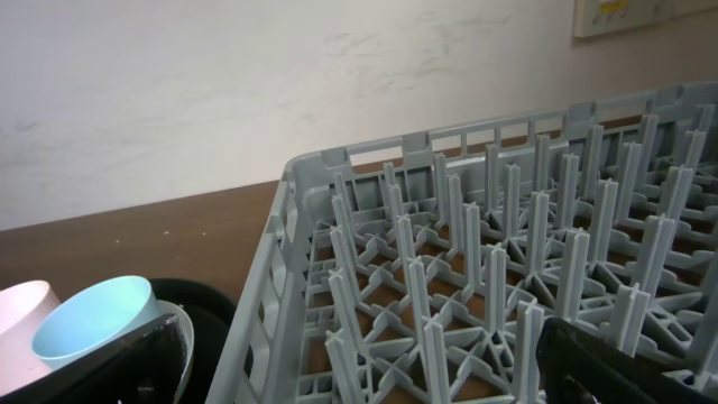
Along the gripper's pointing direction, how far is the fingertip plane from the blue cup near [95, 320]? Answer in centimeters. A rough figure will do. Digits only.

14

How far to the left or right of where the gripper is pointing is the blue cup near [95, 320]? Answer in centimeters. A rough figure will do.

left: 20

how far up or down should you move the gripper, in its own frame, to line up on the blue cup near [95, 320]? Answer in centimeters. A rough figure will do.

down: 13

